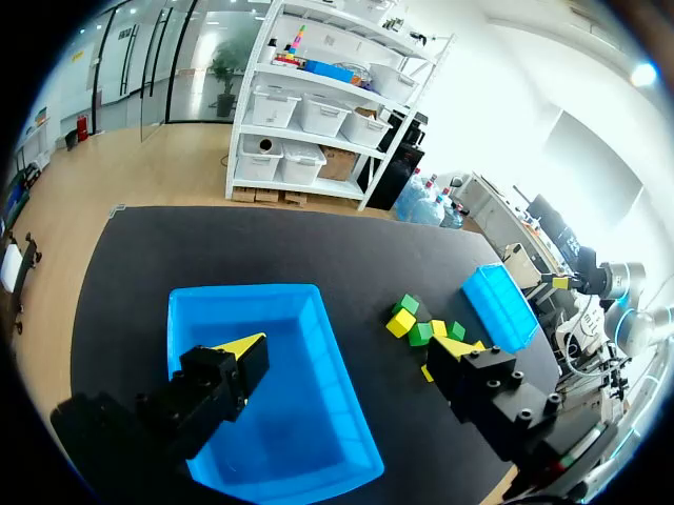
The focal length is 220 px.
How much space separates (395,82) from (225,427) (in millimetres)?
1683

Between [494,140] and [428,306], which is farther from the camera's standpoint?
[494,140]

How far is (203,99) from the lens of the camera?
185.5 cm

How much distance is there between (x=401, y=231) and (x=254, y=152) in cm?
116.8

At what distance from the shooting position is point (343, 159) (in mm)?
1621

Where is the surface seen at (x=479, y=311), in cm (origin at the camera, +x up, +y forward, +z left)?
(-13.0, 44.6, -31.3)

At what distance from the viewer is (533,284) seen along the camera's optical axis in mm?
1531

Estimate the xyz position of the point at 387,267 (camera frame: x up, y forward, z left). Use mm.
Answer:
(-21, 434, -79)

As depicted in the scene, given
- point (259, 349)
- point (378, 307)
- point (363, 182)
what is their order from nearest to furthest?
point (259, 349)
point (378, 307)
point (363, 182)

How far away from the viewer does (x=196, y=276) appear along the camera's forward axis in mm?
261

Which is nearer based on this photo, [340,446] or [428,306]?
[340,446]

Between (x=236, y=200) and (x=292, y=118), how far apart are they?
70.6 cm

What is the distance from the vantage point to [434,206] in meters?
1.669

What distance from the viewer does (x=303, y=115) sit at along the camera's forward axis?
3.917ft

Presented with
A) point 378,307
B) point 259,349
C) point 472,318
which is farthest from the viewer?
point 472,318

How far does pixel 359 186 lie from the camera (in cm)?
186.3

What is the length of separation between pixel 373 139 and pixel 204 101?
239.5cm

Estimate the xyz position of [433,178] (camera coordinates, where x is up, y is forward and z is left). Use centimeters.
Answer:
(83.1, 211.2, -90.7)

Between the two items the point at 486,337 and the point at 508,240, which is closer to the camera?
the point at 486,337

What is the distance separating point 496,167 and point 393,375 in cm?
374.8

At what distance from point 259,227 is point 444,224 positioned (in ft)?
5.700

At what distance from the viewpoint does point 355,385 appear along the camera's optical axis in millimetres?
256

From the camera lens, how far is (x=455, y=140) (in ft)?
7.539
